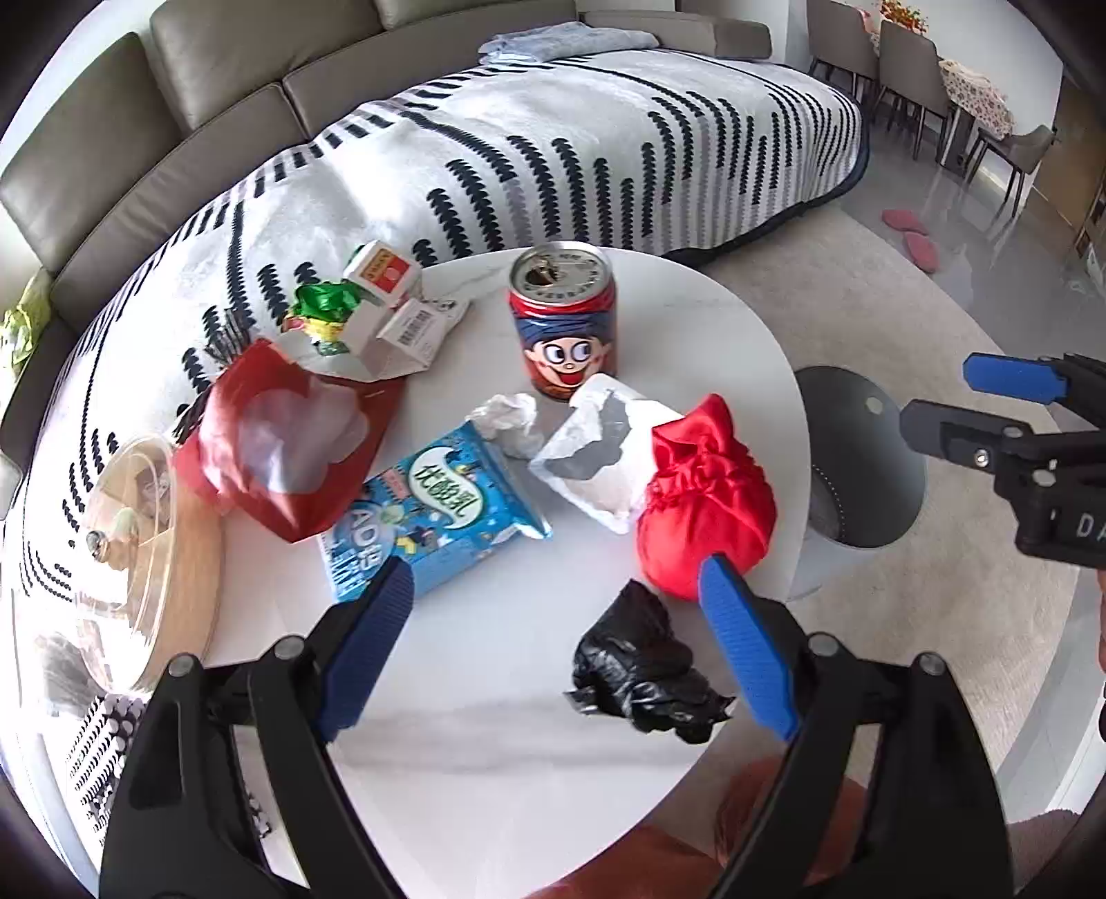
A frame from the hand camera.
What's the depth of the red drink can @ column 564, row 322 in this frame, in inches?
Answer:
8.6 in.
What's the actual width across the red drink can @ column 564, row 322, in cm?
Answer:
Maybe 5.9 cm.
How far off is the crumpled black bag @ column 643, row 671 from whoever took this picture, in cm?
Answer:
Maybe 16.7 cm.
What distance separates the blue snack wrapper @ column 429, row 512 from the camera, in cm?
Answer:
Roughly 21.8 cm.
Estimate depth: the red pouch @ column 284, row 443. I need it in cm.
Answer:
Around 21.5 cm.
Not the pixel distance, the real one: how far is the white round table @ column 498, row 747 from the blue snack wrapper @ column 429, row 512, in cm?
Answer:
13.9 cm or so.
